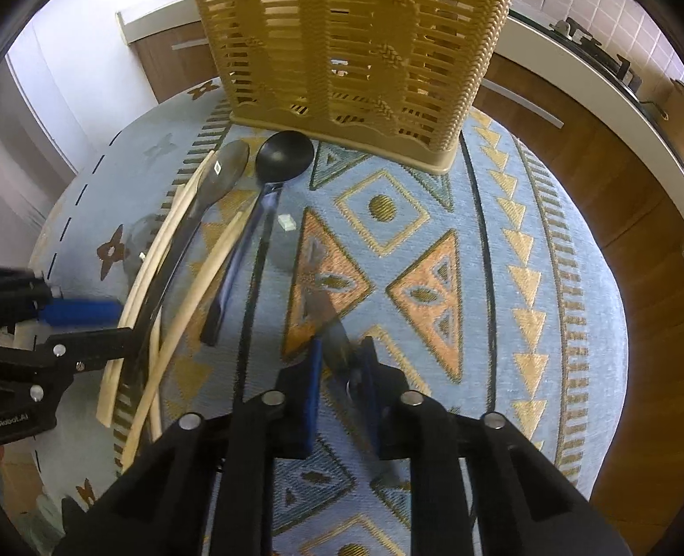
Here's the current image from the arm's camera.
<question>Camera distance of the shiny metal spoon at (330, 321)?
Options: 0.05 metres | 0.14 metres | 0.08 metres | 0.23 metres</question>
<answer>0.14 metres</answer>
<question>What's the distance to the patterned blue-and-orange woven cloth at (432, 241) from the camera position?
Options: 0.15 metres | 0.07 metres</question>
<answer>0.15 metres</answer>
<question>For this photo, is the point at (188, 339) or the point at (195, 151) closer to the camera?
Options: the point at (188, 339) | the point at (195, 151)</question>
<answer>the point at (188, 339)</answer>
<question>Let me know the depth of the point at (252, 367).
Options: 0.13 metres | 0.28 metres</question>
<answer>0.13 metres</answer>
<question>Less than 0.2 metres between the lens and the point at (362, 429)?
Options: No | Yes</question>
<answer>Yes</answer>
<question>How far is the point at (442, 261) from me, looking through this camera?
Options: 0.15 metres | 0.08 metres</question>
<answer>0.15 metres</answer>
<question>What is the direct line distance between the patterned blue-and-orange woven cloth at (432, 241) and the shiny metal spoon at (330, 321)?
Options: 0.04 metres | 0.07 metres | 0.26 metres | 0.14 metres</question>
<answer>0.07 metres</answer>
